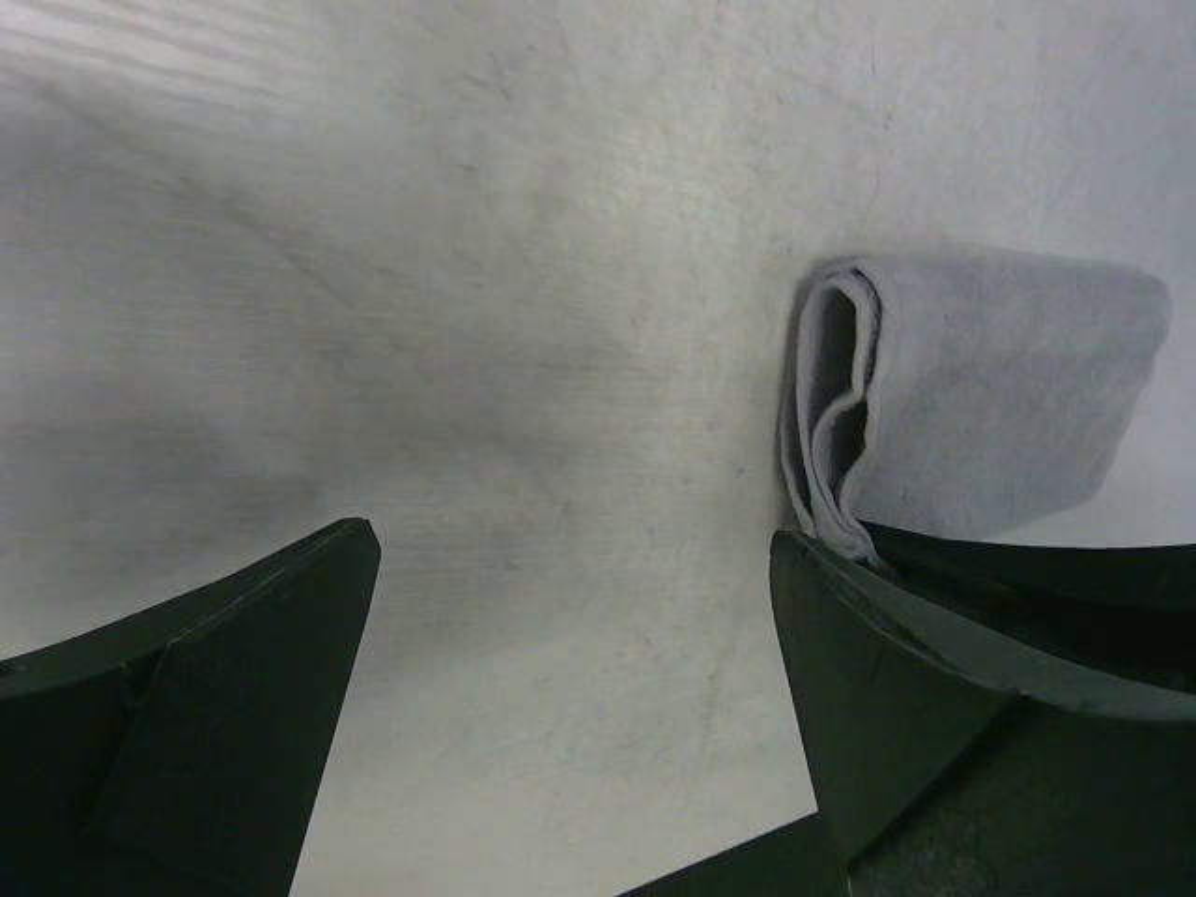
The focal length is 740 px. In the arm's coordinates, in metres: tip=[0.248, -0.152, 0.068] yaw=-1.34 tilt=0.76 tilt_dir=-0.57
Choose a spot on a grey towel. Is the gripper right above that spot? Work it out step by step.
Grey towel: pixel (965, 384)
Where the gripper would land: (460, 456)
Gap right in the image ≈ 0.199 m
Gap up in the image ≈ -0.007 m (measured in the arm's xy plane; from this camera angle, the point appears above the landing spot)
Image right, in the arm's axes = (cos(yaw), sin(yaw)) = (cos(-1.34), sin(-1.34)) = (0.229, -0.973)
Image up, in the arm's axes = (-sin(yaw), cos(yaw)) = (0.973, 0.229)
Move = gap right * image right + gap up * image up = 0.199 * (0.229, -0.973) + (-0.007) * (0.973, 0.229) = (0.039, -0.195) m
Target = tip + move = (0.248, -0.152) + (0.039, -0.195) = (0.287, -0.347) m
Distance to move = sqrt(0.039^2 + (-0.195)^2) = 0.199 m
Lined up (within 0.02 m)? 0.199 >= 0.02, so no
